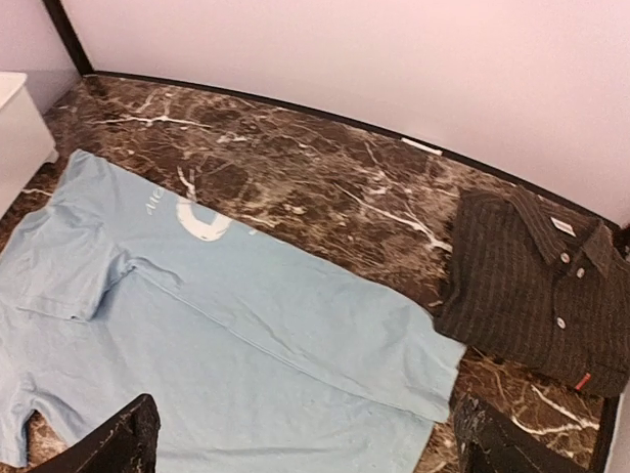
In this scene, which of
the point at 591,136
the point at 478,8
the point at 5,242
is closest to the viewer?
the point at 478,8

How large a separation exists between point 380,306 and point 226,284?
0.558 ft

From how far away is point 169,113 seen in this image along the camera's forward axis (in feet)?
1.775

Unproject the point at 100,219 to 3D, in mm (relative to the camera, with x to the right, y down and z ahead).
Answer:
(-300, -24, 428)

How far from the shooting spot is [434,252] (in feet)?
1.309

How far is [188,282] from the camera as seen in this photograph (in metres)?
0.379

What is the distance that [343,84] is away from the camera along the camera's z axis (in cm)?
49.2

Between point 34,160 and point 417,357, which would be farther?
point 34,160

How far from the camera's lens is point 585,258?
1.097 ft

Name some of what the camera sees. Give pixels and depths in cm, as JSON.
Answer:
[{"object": "folded black shirt", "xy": [541, 291], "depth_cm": 32.7}]

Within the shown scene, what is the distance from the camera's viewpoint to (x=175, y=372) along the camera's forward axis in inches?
13.05

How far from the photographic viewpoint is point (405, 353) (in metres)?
0.335

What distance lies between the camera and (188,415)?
0.309m

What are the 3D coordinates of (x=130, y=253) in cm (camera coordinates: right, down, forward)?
(-23.2, 2.1, 39.9)

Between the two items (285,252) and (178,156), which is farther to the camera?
(178,156)

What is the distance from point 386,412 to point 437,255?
188mm

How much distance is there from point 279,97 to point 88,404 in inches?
21.09

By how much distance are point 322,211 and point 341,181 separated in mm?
52
